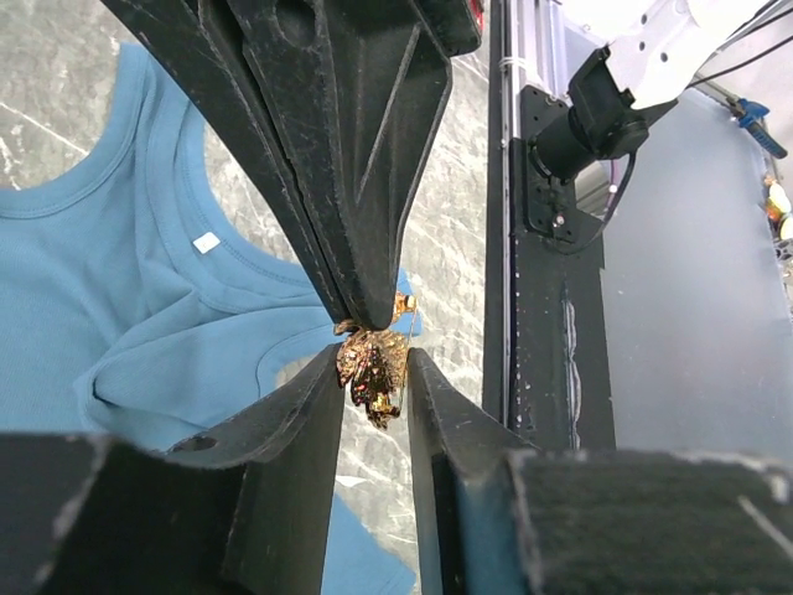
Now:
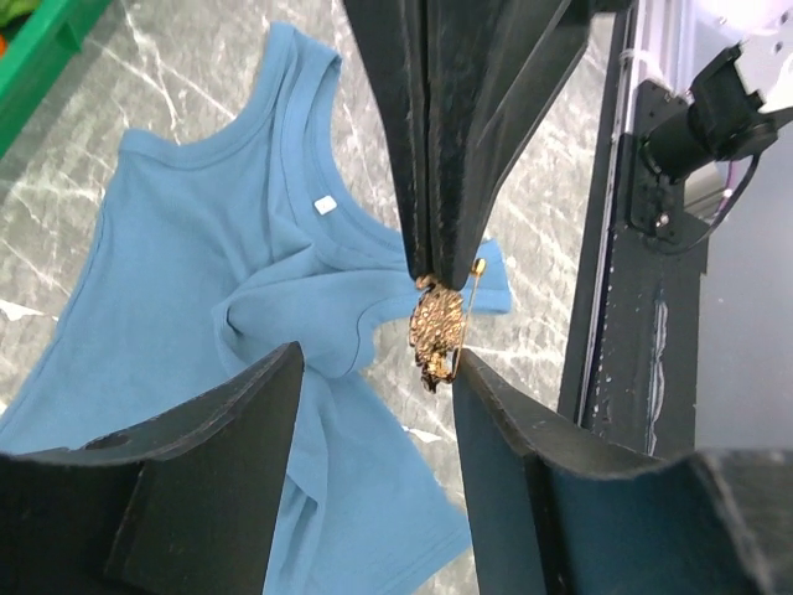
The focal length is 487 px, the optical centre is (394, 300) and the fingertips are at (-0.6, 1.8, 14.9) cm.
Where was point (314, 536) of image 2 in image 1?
out of view
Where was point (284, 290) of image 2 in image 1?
[164, 347]
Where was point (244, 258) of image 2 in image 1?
[114, 315]
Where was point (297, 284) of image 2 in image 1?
[180, 337]
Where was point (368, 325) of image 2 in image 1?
[269, 370]
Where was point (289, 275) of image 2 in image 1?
[169, 329]
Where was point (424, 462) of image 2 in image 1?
[349, 510]
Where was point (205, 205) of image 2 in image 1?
[57, 258]
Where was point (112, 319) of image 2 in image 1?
out of view
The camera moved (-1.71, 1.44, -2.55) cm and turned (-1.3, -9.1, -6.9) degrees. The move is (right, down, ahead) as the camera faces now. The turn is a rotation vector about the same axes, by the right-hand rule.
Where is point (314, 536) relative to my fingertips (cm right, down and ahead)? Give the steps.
Match in image 1: out of view, so can't triangulate
Depth by eye ≈ 31.2 cm
Right of the camera = (x - centre x) × depth / focal length = (314 - 394) × 31.2 / 487 = -5.1 cm
Down from the camera = (y - centre y) × depth / focal length = (536 - 300) × 31.2 / 487 = 15.1 cm
Offset = (right, down, depth) - fingertips = (-5.1, 15.1, 31.2) - (-0.6, 1.8, 14.9) = (-4.5, 13.3, 16.3) cm
Between the fingers? no
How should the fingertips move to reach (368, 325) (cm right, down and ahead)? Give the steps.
Match in image 1: (269, 370)
Lens distortion: small
Corrected for the turn = (269, 370) rotated by (1.3, 9.1, 6.9) degrees = (342, 346)
Parallax in x = 342 - 368 = -26 px
Pixels from centre = 342 - 394 = -52 px
Depth = (focal length × move right - pixels from centre × move ahead) / parallax = (487 × (-1.71) - (-52) × (-2.55)) / (-26) = (-832.77 - 132.6) / (-26) = -965.37 / (-26) = 37.1 cm
Right of the camera = (x - centre x) × depth / focal length = (368 - 394) × 37.1 / 487 = -2.0 cm
Down from the camera = (y - centre y) × depth / focal length = (325 - 300) × 37.1 / 487 = 1.9 cm
Offset = (right, down, depth) - fingertips = (-2.0, 1.9, 37.1) - (-0.6, 1.8, 14.9) = (-1.4, 0.1, 22.2) cm
Between the fingers? no
